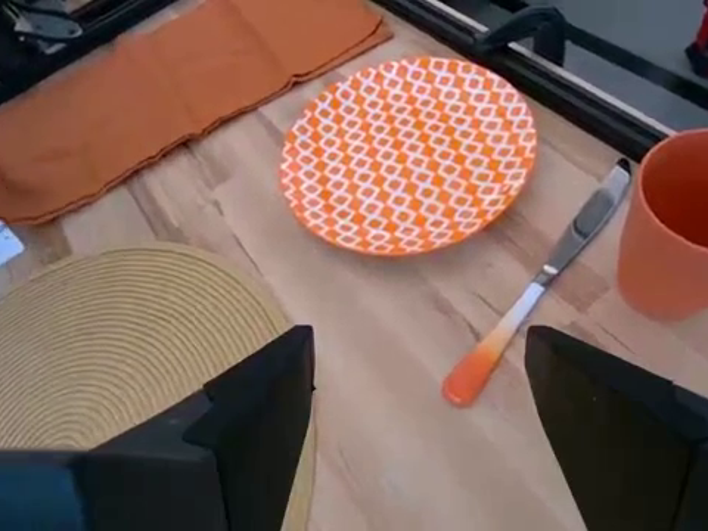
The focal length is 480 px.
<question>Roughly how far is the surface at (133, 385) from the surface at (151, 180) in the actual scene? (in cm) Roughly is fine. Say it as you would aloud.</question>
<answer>Twenty-one centimetres</answer>
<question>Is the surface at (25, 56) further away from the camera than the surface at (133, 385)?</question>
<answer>Yes</answer>
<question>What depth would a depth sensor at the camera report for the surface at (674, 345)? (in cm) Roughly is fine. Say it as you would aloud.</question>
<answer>Twenty-eight centimetres</answer>
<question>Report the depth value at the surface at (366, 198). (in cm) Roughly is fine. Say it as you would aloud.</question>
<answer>Thirty-nine centimetres</answer>
